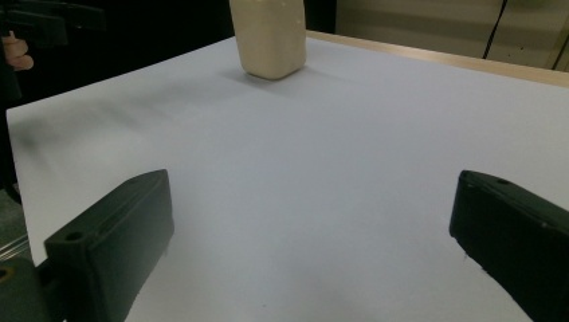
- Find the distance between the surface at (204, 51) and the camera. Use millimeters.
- The camera is 581 millimeters from the surface at (204, 51).
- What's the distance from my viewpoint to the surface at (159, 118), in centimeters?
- Estimated at 37.2 centimeters.
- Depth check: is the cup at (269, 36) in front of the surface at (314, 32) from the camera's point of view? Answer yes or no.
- yes
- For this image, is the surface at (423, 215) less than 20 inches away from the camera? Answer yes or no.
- yes
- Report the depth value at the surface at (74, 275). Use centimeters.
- The surface at (74, 275) sits about 5.8 centimeters away.
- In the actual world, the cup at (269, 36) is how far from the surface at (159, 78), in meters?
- I'd say 0.221 meters.
